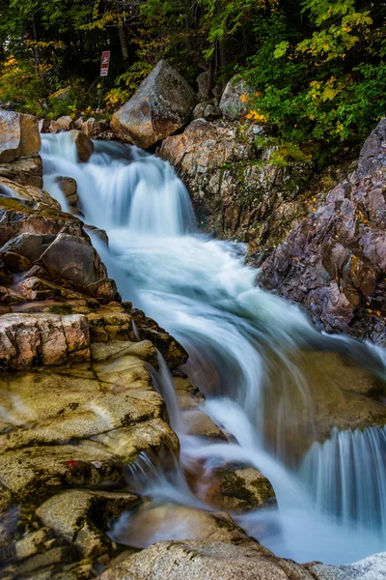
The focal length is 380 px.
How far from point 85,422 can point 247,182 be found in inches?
329

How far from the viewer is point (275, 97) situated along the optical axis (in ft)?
30.3

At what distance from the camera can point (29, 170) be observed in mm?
8828

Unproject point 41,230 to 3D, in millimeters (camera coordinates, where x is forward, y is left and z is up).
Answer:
(5824, 2328, 915)

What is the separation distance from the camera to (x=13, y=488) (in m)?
2.17

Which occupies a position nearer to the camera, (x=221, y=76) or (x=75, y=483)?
(x=75, y=483)

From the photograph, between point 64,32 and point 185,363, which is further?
point 64,32

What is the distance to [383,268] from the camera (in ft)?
19.8

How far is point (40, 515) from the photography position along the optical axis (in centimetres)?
206

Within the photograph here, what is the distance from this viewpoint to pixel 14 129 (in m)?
8.70

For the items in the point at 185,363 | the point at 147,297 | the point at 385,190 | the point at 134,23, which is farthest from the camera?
the point at 134,23

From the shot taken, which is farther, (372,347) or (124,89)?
(124,89)

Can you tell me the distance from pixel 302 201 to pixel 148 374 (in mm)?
7093

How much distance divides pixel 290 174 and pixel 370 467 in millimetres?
7247

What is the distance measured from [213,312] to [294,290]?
168cm

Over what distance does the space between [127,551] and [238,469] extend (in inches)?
64.8

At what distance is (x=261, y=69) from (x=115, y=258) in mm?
6180

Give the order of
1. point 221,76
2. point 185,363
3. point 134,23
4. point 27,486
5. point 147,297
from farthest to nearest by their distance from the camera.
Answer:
point 134,23
point 221,76
point 147,297
point 185,363
point 27,486

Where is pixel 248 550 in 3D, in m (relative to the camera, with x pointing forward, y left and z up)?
(2.08, -0.30, -1.43)

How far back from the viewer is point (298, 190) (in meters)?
9.47

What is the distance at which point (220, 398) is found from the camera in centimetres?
502

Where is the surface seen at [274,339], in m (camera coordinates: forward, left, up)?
(6.59, -1.42, -0.87)

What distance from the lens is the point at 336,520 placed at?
3846 millimetres
